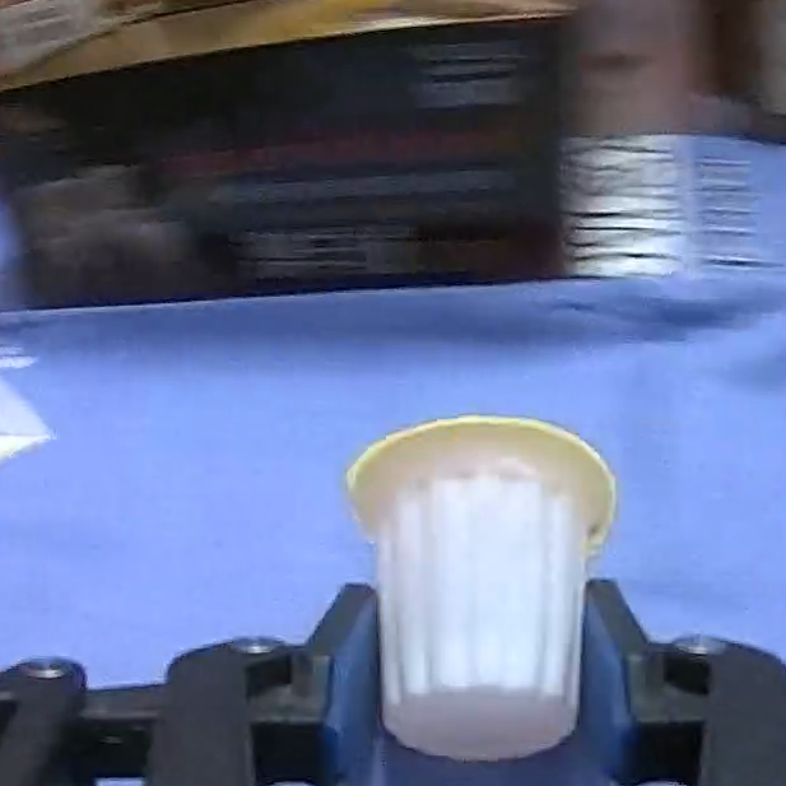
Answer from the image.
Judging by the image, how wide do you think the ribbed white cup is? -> I'd put it at 2.8 centimeters.
